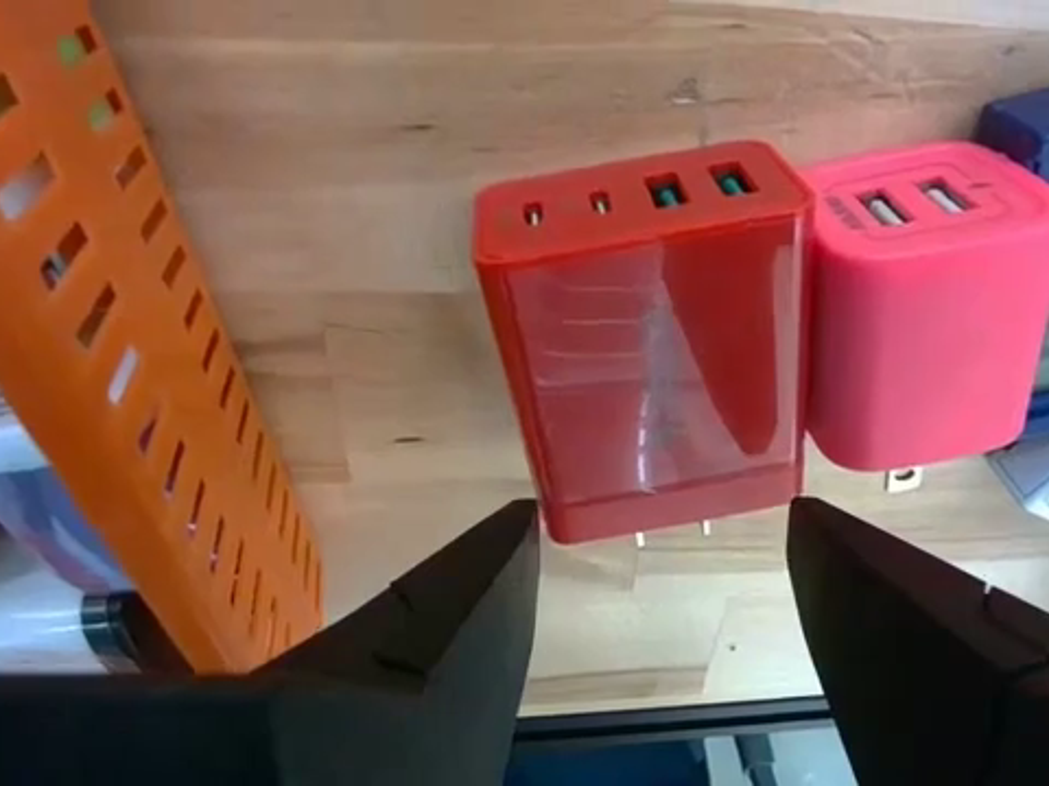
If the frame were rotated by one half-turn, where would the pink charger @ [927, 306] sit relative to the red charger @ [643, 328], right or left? left
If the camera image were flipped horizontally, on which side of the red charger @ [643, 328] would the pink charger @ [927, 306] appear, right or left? left
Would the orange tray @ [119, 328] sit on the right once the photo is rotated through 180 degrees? yes
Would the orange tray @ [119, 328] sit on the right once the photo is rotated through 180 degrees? yes
